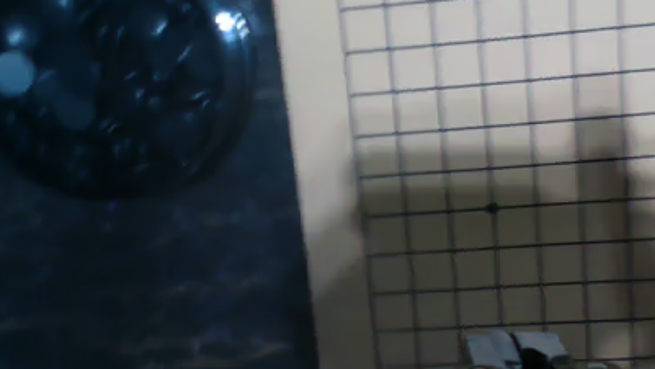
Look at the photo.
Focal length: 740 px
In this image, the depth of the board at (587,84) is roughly 37.7 cm.
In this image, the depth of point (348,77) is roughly 39.4 cm.
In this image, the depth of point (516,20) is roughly 37.6 cm.
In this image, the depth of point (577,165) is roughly 38.6 cm.
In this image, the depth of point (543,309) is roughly 40.3 cm.
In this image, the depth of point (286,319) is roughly 42.5 cm.
